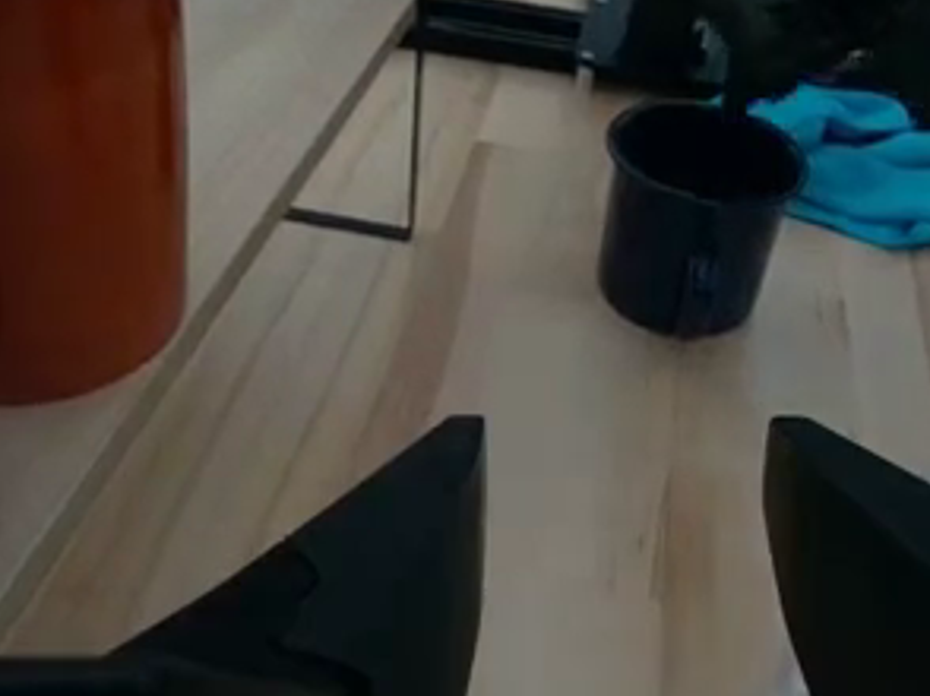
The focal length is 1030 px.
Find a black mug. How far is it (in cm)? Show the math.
Location: (710, 166)
Endpoints: (694, 338), (710, 104)
Span in the image = √((710 − 694)² + (338 − 104)²) = 235 px
Real span ≈ 12.7 cm
Depth = focal length × real span ÷ span in the image = 1030 × 12.7 ÷ 235 = 55.7 cm
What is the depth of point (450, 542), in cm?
8.0
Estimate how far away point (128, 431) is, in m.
0.263
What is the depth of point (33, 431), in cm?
25.3
